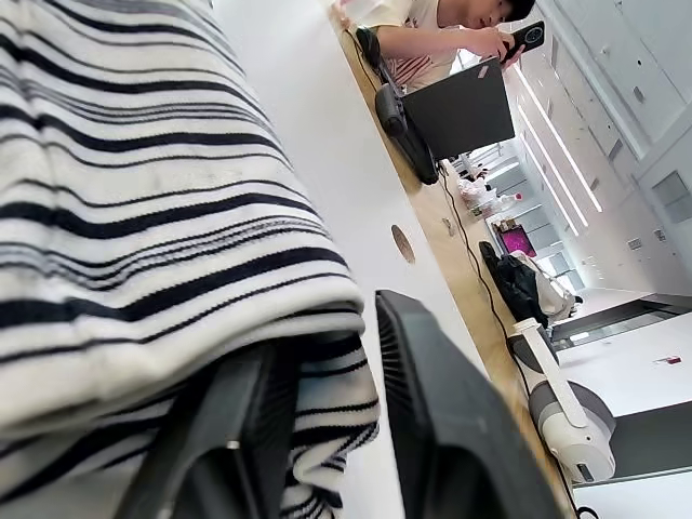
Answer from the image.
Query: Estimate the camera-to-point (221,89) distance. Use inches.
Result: 4.1 in
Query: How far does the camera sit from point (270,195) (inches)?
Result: 3.6 in
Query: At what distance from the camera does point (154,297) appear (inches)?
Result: 2.7 in
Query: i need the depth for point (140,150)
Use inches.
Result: 3.3 in
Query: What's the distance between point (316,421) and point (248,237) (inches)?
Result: 2.0 in
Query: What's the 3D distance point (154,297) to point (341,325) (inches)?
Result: 1.6 in
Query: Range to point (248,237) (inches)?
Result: 3.2 in
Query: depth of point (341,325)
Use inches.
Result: 3.1 in
